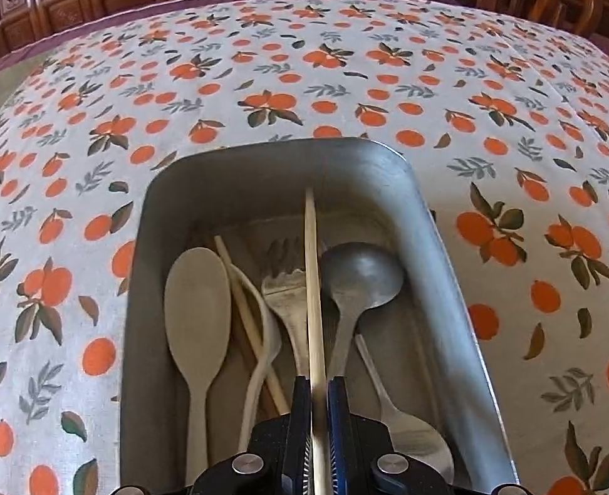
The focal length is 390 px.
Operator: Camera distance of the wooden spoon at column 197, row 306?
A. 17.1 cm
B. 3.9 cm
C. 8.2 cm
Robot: A
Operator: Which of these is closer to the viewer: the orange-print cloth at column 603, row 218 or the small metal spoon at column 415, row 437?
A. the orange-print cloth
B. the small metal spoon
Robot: B
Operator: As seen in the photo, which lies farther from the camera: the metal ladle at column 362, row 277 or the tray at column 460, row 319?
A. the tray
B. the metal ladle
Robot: B
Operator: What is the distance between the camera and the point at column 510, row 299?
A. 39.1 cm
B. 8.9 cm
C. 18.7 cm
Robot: C
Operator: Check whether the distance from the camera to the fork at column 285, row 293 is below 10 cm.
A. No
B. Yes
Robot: A
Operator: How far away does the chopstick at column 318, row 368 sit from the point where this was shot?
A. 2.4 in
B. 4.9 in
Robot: B
